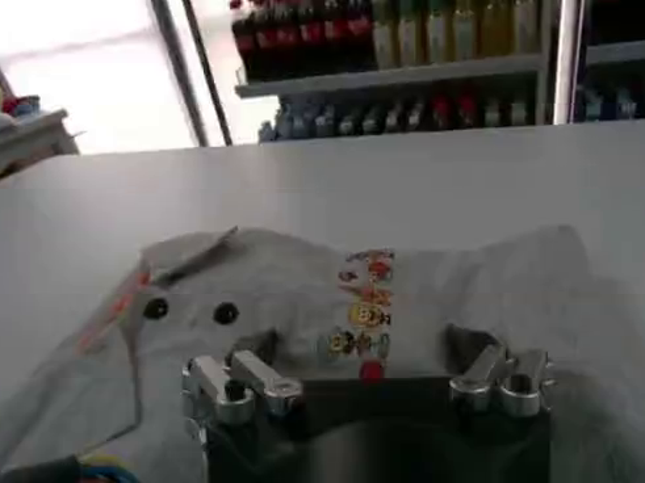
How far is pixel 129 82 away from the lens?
232.9 centimetres

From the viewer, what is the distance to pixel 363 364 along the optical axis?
0.222 metres

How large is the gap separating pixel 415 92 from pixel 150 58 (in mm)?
1458

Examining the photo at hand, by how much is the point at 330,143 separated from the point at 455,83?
0.938m

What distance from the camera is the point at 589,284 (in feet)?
0.786

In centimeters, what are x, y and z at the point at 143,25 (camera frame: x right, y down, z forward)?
(-84.2, -102.2, 213.0)

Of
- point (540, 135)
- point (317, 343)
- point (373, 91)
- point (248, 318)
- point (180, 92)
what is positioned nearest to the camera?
point (317, 343)

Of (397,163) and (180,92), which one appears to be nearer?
(397,163)

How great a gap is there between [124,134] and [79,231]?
2312 mm

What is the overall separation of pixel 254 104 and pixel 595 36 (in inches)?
58.30

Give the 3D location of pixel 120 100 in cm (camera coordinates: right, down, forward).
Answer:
(-107.7, -75.4, 241.1)

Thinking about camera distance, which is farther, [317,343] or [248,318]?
[248,318]

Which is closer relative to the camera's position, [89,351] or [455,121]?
[89,351]

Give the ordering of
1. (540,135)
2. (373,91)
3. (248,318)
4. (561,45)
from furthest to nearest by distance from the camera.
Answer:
(373,91)
(561,45)
(540,135)
(248,318)

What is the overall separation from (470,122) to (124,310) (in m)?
1.105

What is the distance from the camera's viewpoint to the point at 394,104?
1.415 m

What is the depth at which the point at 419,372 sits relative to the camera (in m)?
0.210

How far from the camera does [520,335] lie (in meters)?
0.219

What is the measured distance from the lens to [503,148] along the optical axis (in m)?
0.440

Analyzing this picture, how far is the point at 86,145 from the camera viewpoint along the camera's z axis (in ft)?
8.746

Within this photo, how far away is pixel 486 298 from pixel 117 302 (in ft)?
0.827

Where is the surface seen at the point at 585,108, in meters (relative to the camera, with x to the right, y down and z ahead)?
(0.672, -0.341, 1.066)

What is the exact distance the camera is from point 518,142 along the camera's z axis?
0.445 meters
